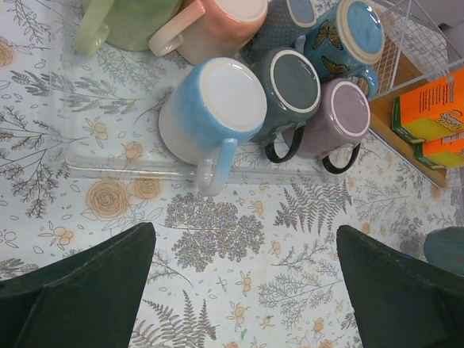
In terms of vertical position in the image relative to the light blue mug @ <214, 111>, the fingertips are further down.
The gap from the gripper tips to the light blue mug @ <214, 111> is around 15.2 cm.
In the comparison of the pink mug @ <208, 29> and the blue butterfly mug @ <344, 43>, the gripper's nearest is the pink mug.
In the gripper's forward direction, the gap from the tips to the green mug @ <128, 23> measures 22.6 cm.
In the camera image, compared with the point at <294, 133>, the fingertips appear lower.
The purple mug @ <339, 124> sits 26.3 cm from the gripper's fingertips.
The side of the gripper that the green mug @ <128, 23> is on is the left.
